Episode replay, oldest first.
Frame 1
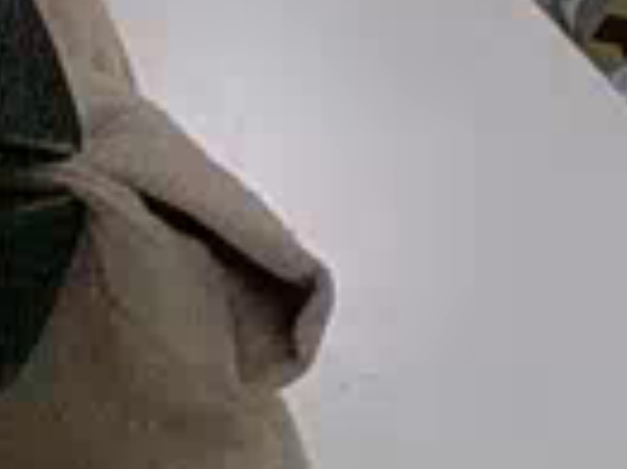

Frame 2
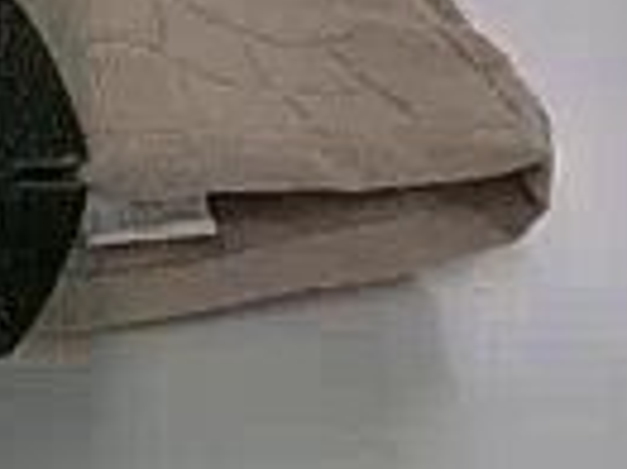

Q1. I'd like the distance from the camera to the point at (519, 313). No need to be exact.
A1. 11 inches.

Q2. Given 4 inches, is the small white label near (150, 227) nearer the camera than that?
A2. Nope.

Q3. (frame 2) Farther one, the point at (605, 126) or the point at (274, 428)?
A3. The point at (605, 126).

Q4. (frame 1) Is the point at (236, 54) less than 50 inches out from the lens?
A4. Yep.

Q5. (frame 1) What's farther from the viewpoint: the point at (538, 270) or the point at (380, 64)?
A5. The point at (380, 64).

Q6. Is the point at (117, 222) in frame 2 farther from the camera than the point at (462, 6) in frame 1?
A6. Nope.

